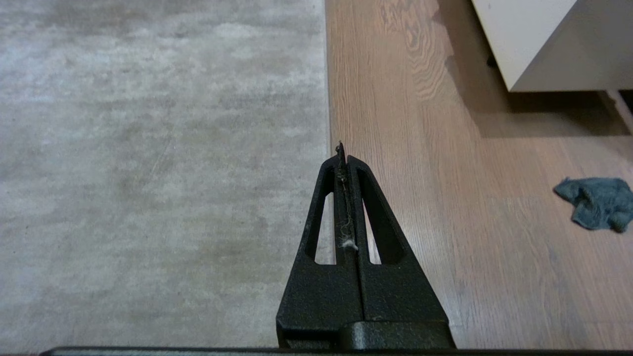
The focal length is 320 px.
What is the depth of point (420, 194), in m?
0.811
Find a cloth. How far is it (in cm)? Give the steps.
Position in the image: (596, 210)
Endpoints: (592, 177), (592, 230)
Apparent size = 230 - 177 = 53 px
Real size ~ 13.0 cm
Distance = focal length * real size / apparent size = 320 * 13.0 / 53 = 78.5 cm
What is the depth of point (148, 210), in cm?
78.9
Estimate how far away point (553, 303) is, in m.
0.688
